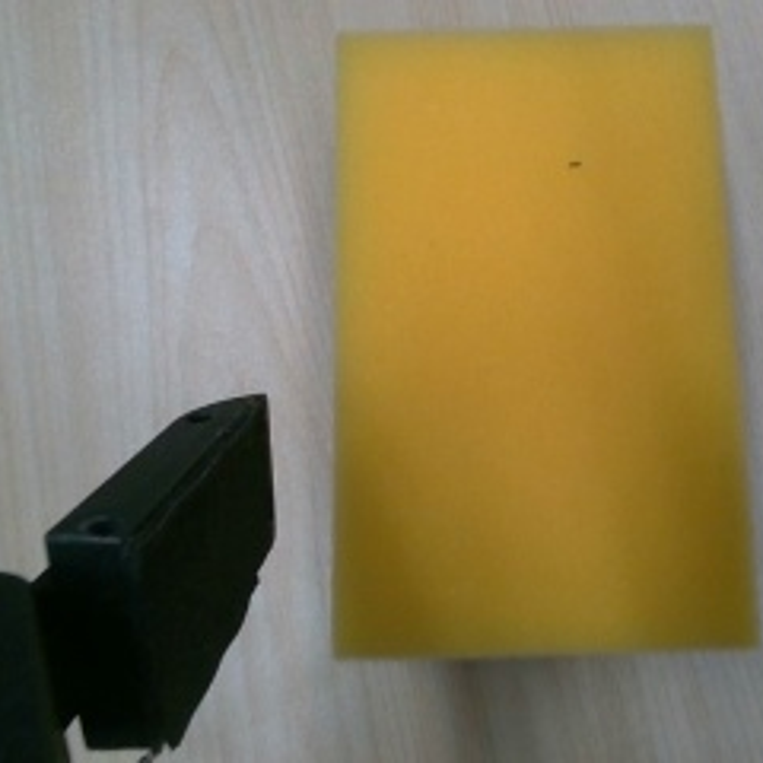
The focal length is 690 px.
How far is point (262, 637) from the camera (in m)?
0.146
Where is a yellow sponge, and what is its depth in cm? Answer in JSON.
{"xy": [545, 516], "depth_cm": 11.5}
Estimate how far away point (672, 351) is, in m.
0.118
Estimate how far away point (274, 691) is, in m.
0.145
